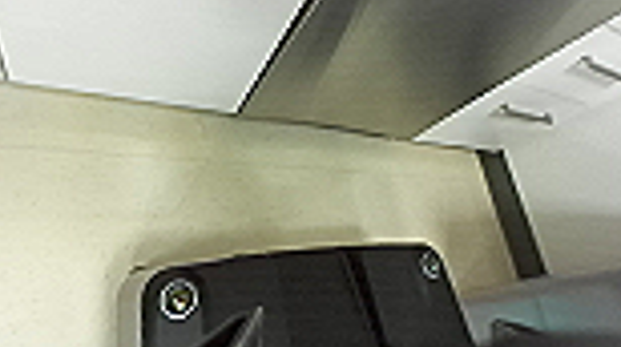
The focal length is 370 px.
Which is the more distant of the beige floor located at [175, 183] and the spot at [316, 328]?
beige floor located at [175, 183]
